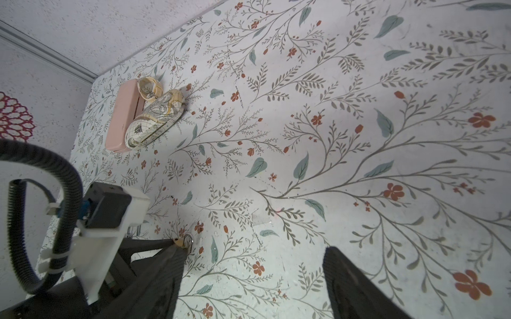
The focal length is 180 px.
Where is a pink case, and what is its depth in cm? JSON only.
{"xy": [128, 108], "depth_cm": 39.9}
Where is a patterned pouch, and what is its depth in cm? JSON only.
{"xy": [158, 116], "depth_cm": 32.5}
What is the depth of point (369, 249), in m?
0.169
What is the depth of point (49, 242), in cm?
47.6
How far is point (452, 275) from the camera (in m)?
0.141
